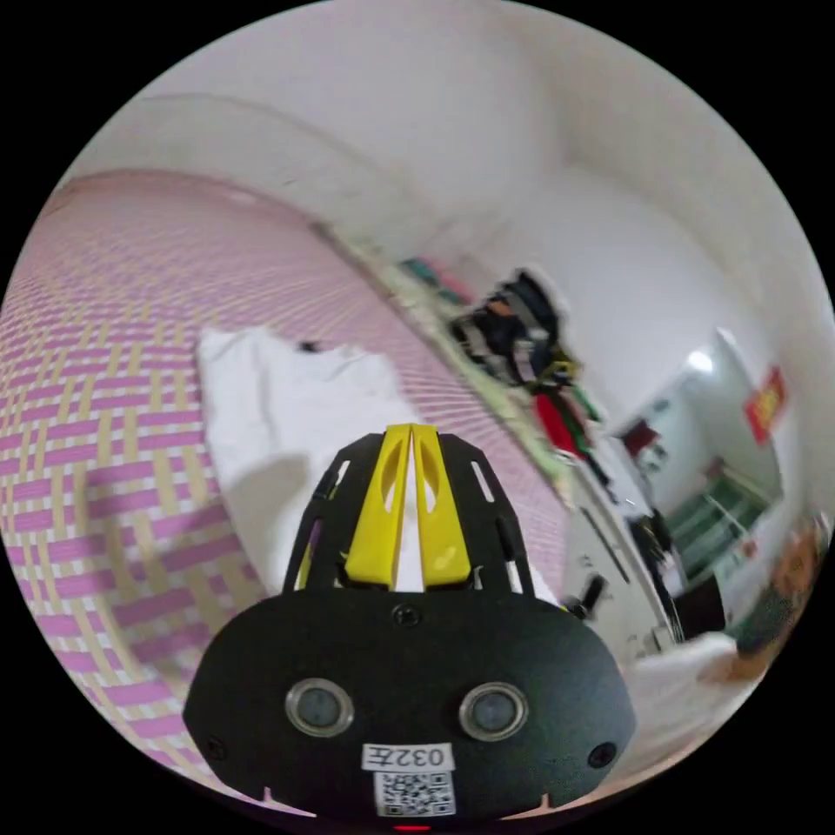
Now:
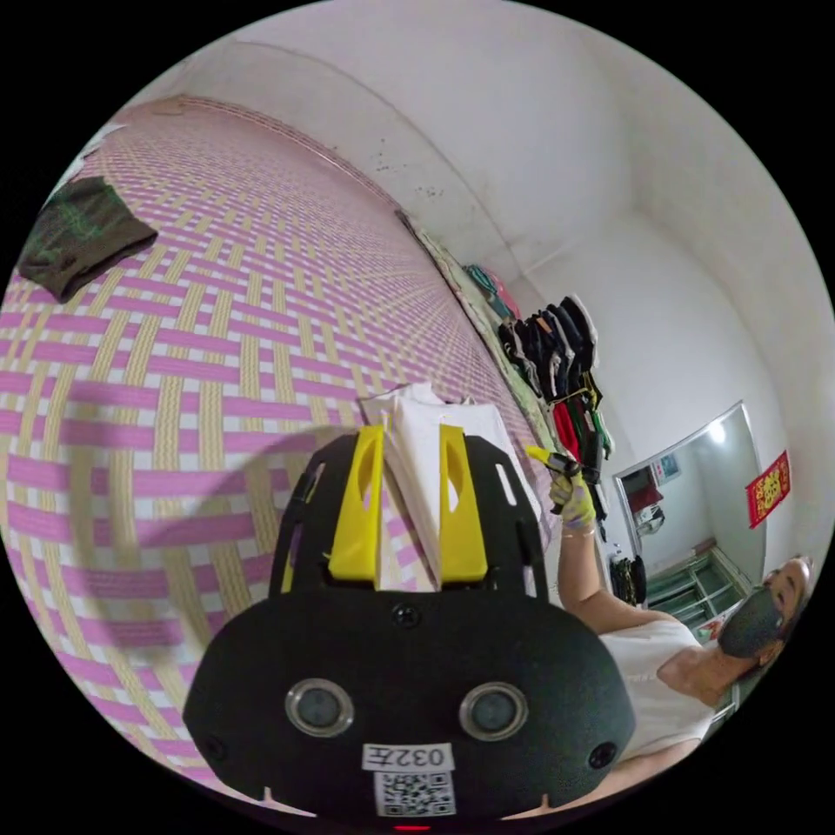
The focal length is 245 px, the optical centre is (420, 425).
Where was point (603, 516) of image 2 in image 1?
[607, 481]
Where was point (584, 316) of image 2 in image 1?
[546, 286]
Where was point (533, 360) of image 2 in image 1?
[499, 352]
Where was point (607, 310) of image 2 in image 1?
[561, 271]
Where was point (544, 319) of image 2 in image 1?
[502, 301]
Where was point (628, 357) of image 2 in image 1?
[593, 313]
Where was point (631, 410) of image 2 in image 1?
[610, 366]
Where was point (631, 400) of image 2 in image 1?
[608, 356]
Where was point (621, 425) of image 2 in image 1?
[603, 384]
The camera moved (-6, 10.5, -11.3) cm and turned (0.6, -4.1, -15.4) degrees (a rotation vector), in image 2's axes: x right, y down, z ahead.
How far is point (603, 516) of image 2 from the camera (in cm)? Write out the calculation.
Match in image 1: (607, 481)
Lens distortion: too large to triangulate
Depth: about 150.7 cm
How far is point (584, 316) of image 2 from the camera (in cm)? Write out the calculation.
Match in image 1: (546, 286)
Lens distortion: too large to triangulate
Depth: about 94.5 cm
